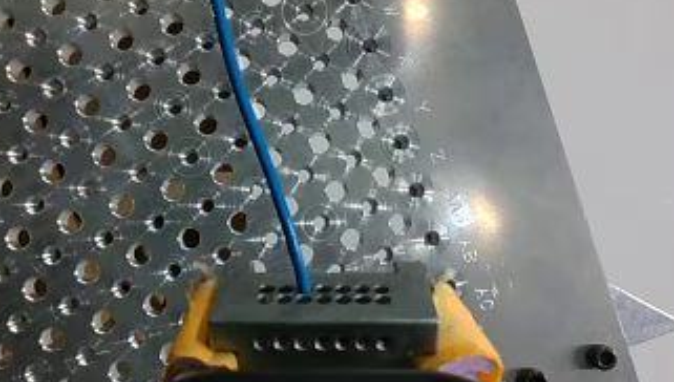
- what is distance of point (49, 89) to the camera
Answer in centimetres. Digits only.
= 23.9
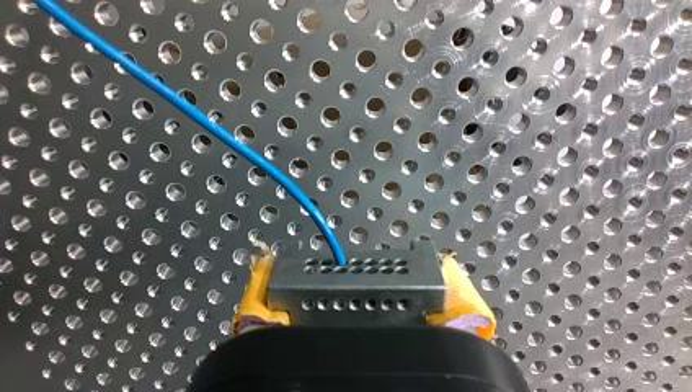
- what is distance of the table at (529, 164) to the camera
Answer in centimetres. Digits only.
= 22.6
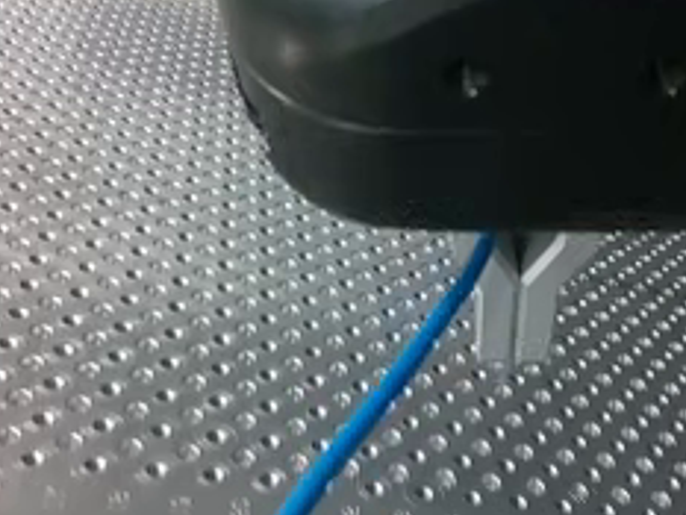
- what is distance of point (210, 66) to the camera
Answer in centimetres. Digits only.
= 66.2
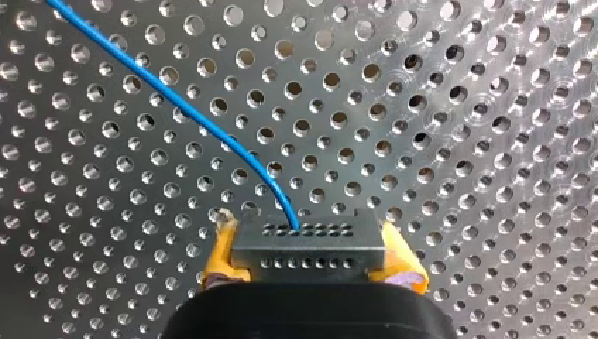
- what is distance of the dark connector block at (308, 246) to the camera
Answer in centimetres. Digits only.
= 12.1
